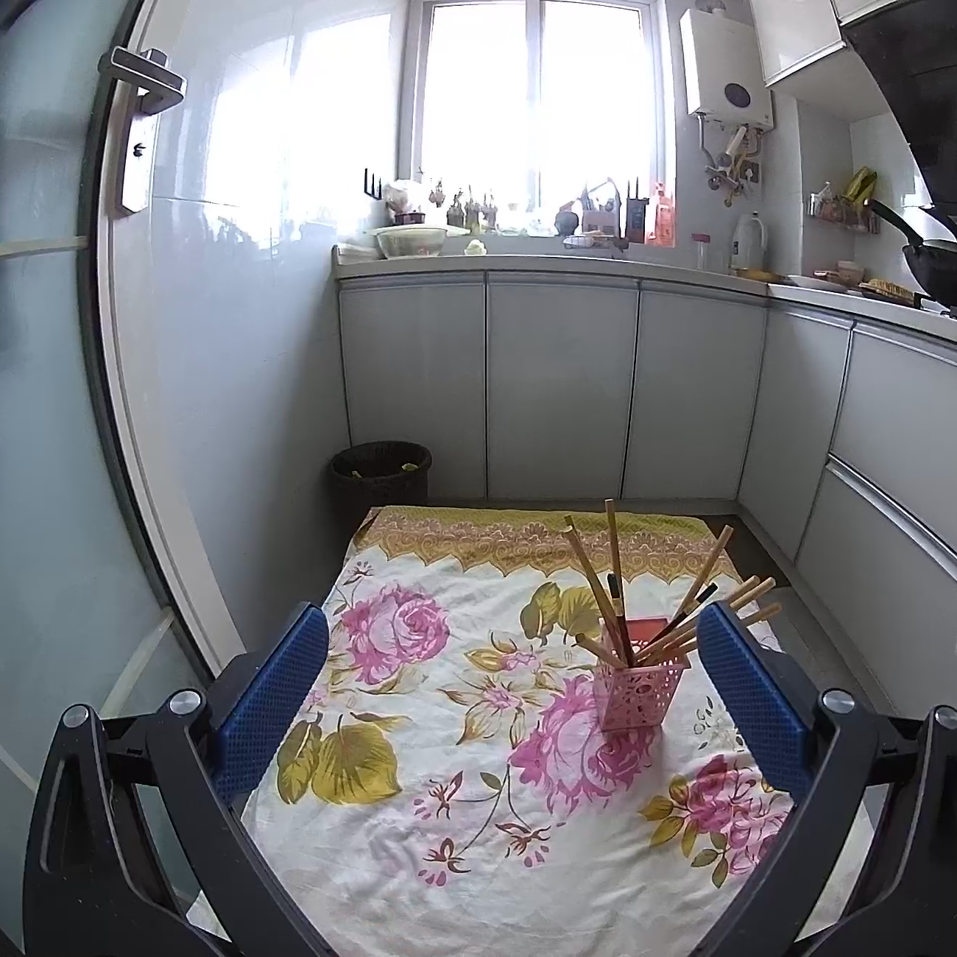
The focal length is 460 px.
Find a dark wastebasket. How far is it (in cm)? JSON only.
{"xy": [382, 483], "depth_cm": 98.0}
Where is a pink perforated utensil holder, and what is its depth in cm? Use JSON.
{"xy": [631, 696], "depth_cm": 39.3}
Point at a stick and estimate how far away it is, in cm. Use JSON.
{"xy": [611, 659], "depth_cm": 37.5}
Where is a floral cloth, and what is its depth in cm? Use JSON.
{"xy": [447, 799], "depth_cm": 33.8}
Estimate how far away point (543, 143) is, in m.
1.437
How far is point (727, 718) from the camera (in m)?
0.413
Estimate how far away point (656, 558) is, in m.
0.693
